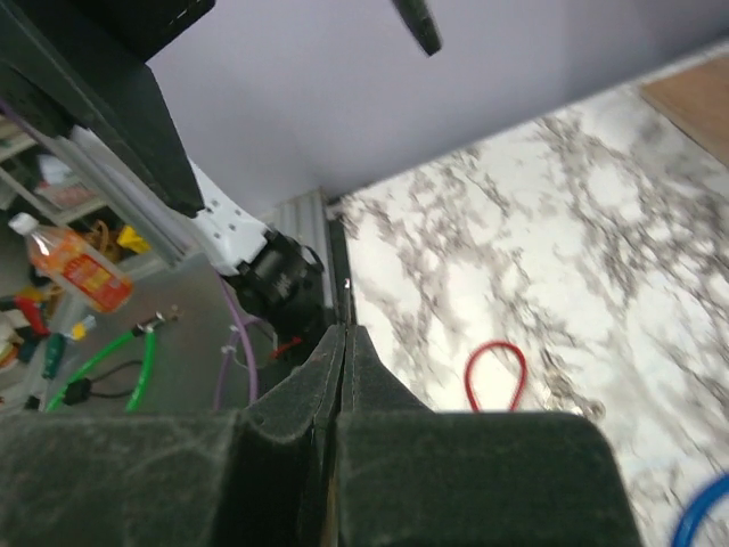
The depth of the surface at x=452, y=312 exceeds that of the surface at x=189, y=491 by 0.495 meters.
By my estimate, the surface at x=111, y=389 is 0.660 meters from the camera.
Between the surface at x=212, y=356 and the surface at x=0, y=204, the one that lies farther from the camera is the surface at x=0, y=204.
Looking at the surface at x=303, y=101 and the surface at x=11, y=188, what sits nearer the lens is the surface at x=303, y=101.
From the surface at x=212, y=356 to the surface at x=452, y=312 it is 0.340 meters.
Straight-line distance, the surface at x=189, y=491 to the surface at x=303, y=101: 0.723 meters.
